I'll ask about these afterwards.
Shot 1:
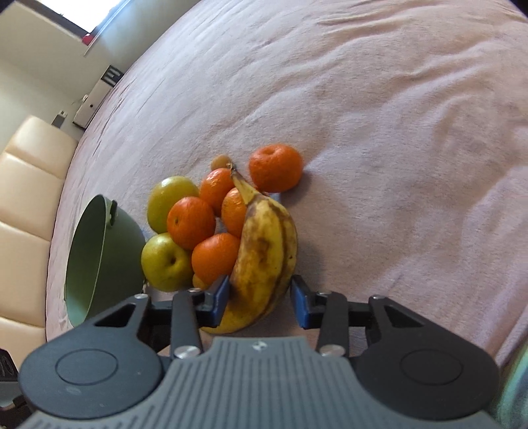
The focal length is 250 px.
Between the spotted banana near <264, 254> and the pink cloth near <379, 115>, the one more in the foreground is the spotted banana.
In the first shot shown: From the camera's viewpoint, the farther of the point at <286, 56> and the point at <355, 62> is the point at <286, 56>.
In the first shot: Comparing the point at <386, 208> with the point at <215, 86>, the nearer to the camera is the point at <386, 208>.
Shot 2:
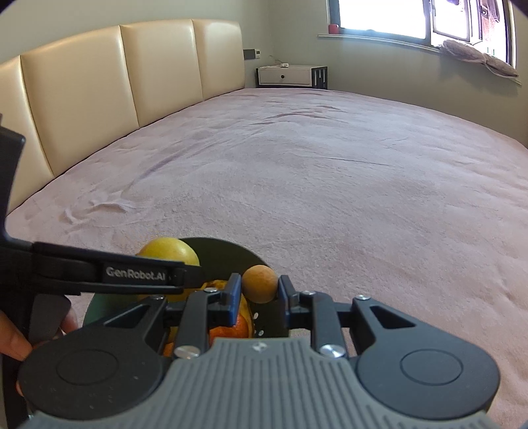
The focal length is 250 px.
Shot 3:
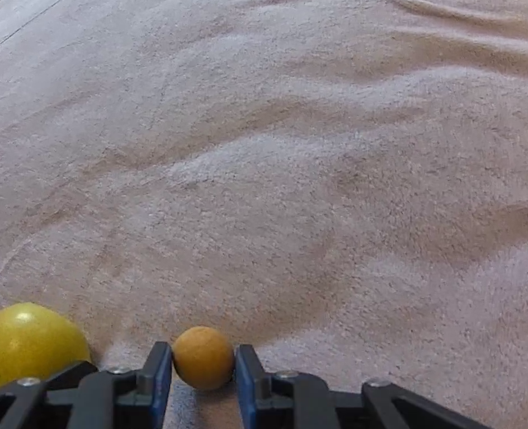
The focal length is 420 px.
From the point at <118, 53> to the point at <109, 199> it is 0.169 meters.
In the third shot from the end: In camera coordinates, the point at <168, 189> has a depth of 0.248 meters.
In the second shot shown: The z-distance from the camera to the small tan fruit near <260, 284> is 0.136 meters.
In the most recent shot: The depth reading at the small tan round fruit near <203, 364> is 0.131 meters.
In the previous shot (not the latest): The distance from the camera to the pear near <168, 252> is 0.192 meters.
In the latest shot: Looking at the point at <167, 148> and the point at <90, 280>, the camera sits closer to the point at <90, 280>.
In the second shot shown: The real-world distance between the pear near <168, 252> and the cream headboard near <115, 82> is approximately 1.027 meters.
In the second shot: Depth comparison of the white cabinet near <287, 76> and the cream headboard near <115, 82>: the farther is the white cabinet.
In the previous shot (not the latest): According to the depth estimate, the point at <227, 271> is 0.262 meters from the camera.
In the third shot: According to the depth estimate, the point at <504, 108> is 0.191 meters from the camera.
